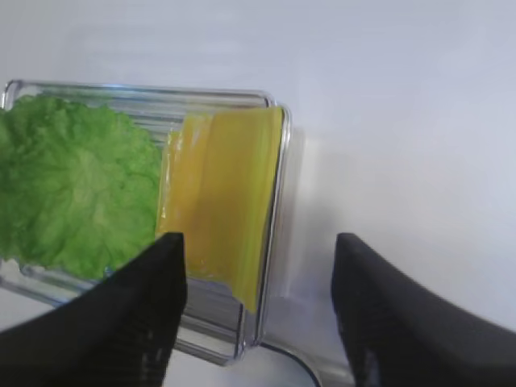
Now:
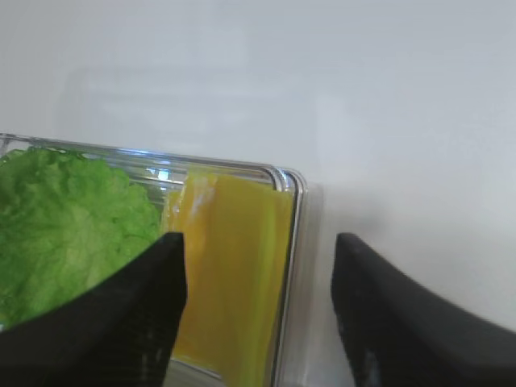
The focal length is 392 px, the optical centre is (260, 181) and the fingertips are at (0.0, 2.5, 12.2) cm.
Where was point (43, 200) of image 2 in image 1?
[52, 143]
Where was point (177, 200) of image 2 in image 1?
[177, 140]
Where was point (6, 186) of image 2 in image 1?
[18, 127]
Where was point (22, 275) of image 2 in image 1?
[33, 211]
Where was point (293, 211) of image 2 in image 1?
[279, 144]
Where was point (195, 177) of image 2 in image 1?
[193, 117]
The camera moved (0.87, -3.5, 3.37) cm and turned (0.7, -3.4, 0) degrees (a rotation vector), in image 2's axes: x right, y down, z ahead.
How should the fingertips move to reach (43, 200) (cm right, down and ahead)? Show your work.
In image 1: (52, 143)
Lens distortion: small
With the camera's turn undone = (52, 143) rotated by (-0.7, 3.4, 0) degrees = (81, 149)
Shift in y = 149 − 200 = -51 px
Pixels from centre = 149 − 181 = -32 px
Depth = (focal length × move down − pixels from centre × move ahead) ÷ shift = (392 × (-3.5) − (-32) × 3.37) ÷ (-51) = (-1372 − (-107.84)) ÷ (-51) = -1264.16 ÷ (-51) = 24.8 cm
Right of the camera ≈ -13.6 cm
Down from the camera ≈ 1.2 cm
From the fingertips = (right, down, depth) − fingertips = (-13.6, 1.2, 24.8) − (0.0, 2.5, 12.2) = (-13.6, -1.3, 12.6) cm
Between the fingers? no
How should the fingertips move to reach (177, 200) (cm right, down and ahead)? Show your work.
In image 1: (177, 140)
Lens distortion: small
With the camera's turn undone = (177, 140) rotated by (-0.7, 3.4, 0) degrees = (201, 145)
Shift in y = 145 − 200 = -55 px
Pixels from centre = 145 − 181 = -36 px
Depth = (focal length × move down − pixels from centre × move ahead) ÷ shift = (392 × (-3.5) − (-36) × 3.37) ÷ (-55) = (-1372 − (-121.32)) ÷ (-55) = -1250.68 ÷ (-55) = 22.7 cm
Right of the camera = (x − centre x) × depth ÷ focal length = (177 − 260) × 22.7 ÷ 392 = -4.8 cm
Down from the camera = (y − centre y) × depth ÷ focal length = (200 − 181) × 22.7 ÷ 392 = 1.1 cm
From the fingertips = (right, down, depth) − fingertips = (-4.8, 1.1, 22.7) − (0.0, 2.5, 12.2) = (-4.8, -1.4, 10.5) cm
Between the fingers? no
